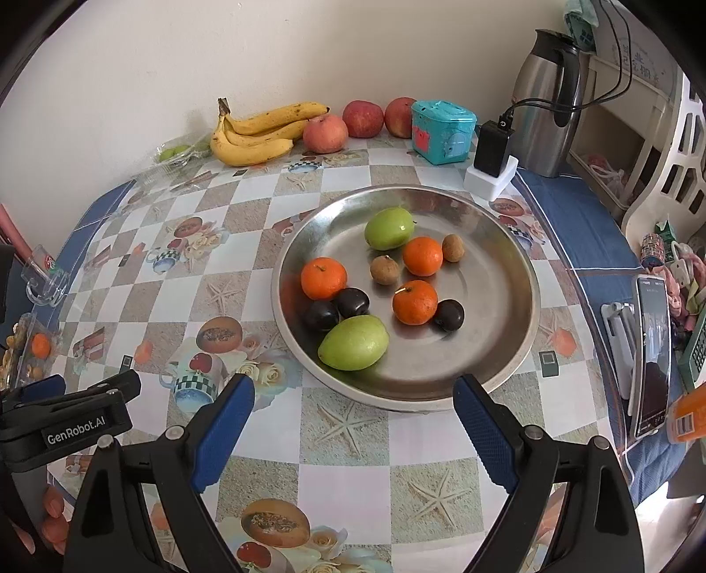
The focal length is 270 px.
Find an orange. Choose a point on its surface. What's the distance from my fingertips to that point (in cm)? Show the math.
Where the fingertips would meet: at (354, 377), depth ~ 12.9 cm
Orange: at (415, 299), depth ~ 20.0 cm
Ahead = object depth - fingertip depth = 20.0 - 12.9 = 7.1 cm
Right of the fingertips ~ 4.7 cm
Down from the fingertips ~ -3.9 cm
Distance = sqrt(ahead**2 + right**2 + down**2) = sqrt(7.1**2 + 4.7**2 + (-3.9)**2) = 9.4 cm
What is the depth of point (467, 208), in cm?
25.2
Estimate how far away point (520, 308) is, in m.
0.198
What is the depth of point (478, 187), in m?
0.300
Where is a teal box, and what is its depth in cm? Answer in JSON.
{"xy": [442, 126], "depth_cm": 28.9}
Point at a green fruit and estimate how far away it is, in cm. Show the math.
Position in the image: (356, 343)
Edges: (320, 359), (386, 329)
Apparent size = sqrt((386 - 320)**2 + (359 - 329)**2) = 72 px
True size ~ 5.1 cm
Distance from the camera = focal length * true size / apparent size = 270 * 5.1 / 72 = 19.1 cm
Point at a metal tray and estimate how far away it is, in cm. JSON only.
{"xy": [493, 281], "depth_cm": 23.3}
